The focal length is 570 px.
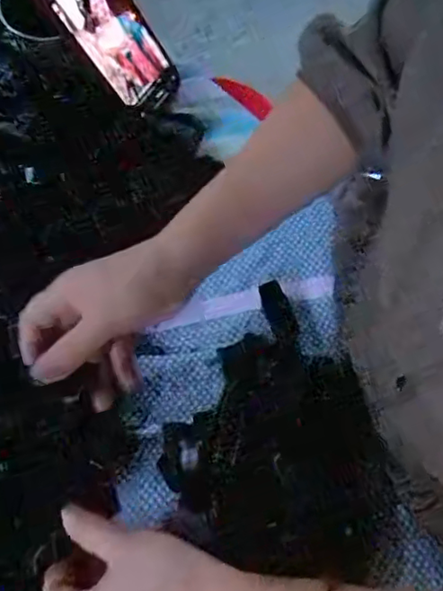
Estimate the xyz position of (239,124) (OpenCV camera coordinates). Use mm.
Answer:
(19, -178, 576)

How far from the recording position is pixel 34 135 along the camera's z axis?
50.7cm

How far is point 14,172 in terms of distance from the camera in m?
0.487

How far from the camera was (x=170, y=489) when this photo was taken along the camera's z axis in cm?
44.7

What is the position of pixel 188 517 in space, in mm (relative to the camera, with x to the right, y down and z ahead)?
(-23, 157, 436)

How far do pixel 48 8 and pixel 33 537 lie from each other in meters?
0.412

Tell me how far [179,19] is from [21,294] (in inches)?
12.14

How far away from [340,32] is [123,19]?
258 mm

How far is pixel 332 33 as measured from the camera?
1.136 ft

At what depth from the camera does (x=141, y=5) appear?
1.727 feet

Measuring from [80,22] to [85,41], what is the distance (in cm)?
1.7

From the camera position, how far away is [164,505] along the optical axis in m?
0.442

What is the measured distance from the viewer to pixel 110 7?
0.504 m

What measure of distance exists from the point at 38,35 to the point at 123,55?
7.5 centimetres

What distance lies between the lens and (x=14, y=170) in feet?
1.598

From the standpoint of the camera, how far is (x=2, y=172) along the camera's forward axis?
483 mm

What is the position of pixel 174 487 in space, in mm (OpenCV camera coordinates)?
(-33, 139, 448)

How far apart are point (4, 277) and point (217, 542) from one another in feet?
0.813
